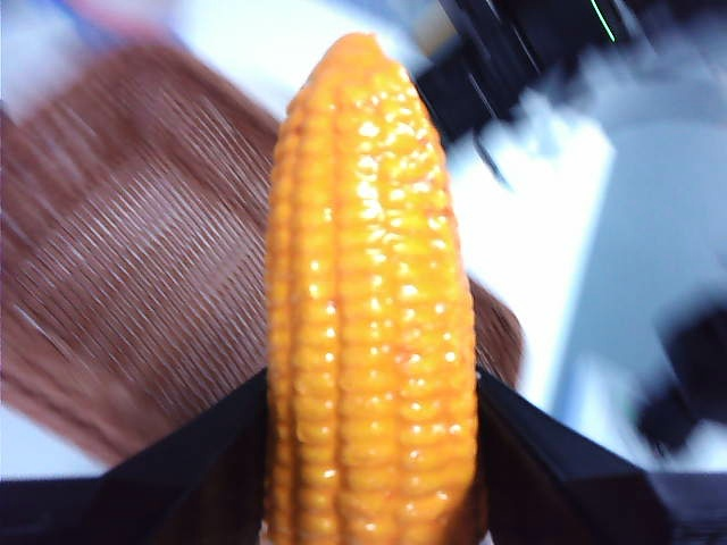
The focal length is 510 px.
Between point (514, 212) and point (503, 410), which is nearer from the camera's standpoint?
point (503, 410)

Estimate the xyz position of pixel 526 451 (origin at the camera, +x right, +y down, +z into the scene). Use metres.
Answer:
(0.034, 0.039, 0.113)

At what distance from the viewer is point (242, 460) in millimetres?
120

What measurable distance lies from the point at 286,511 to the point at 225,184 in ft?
0.945

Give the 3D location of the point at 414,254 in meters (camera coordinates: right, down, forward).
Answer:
(0.009, -0.004, 0.116)

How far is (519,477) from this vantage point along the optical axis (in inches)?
4.58

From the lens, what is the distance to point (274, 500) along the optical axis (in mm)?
126

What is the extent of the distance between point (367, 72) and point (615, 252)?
2.023ft

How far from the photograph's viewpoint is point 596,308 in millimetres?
586

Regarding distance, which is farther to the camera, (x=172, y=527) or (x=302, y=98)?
(x=302, y=98)

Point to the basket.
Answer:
(124, 296)

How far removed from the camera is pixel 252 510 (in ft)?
0.419

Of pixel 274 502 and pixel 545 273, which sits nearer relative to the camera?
pixel 274 502

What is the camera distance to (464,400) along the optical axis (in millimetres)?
122

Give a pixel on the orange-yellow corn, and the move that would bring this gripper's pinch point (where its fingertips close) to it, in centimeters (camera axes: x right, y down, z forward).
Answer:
(369, 305), offset (0.0, -2.0, -2.0)

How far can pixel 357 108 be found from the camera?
11.7 cm

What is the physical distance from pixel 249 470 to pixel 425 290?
0.061 m

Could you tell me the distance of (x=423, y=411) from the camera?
0.114 metres

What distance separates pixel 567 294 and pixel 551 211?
0.133 metres
